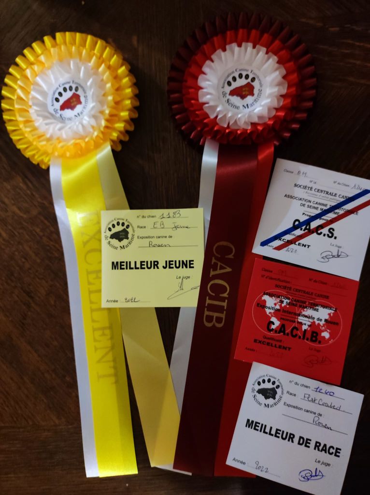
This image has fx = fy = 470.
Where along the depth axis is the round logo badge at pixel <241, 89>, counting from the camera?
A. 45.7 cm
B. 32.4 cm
A

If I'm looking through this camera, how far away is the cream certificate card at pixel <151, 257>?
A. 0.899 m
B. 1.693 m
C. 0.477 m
C

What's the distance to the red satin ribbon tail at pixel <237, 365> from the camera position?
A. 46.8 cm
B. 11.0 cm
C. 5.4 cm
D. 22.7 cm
A

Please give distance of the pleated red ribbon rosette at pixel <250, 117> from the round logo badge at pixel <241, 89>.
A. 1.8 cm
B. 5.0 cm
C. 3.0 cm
C

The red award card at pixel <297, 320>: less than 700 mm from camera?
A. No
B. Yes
B

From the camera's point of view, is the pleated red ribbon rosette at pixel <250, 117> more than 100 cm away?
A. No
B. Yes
A

